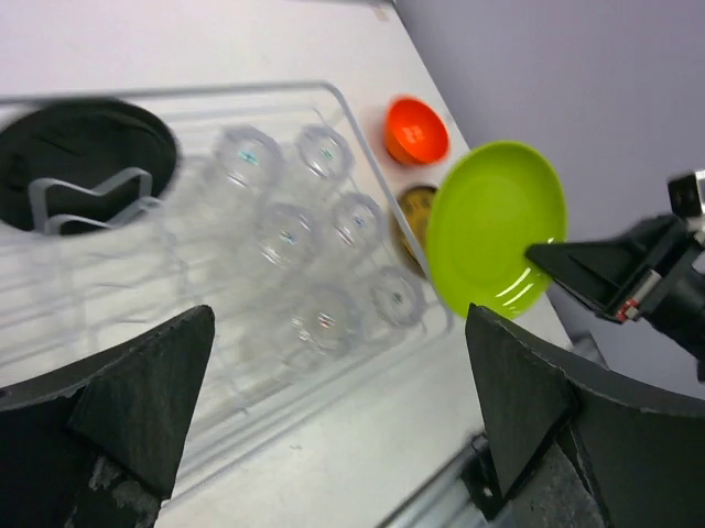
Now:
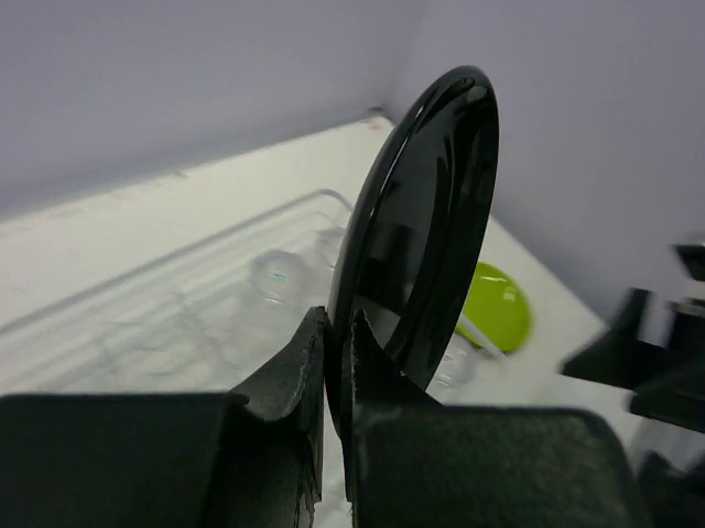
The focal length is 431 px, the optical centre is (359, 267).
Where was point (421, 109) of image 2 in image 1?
moved
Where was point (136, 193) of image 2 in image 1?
out of view
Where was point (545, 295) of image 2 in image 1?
hidden
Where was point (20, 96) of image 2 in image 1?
out of view
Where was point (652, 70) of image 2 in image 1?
[675, 32]
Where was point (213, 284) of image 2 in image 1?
hidden
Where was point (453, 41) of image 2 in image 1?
out of view
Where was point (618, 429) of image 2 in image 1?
hidden
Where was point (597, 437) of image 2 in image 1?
on the gripper
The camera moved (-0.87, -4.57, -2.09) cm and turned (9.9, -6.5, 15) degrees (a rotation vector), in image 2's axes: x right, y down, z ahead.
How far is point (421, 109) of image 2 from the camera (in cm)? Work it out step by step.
In image 1: it moved, so can't triangulate
Estimated depth ≈ 13.8 cm
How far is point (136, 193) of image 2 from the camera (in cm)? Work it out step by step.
In image 1: out of view, so can't triangulate
Estimated depth ≈ 59.0 cm
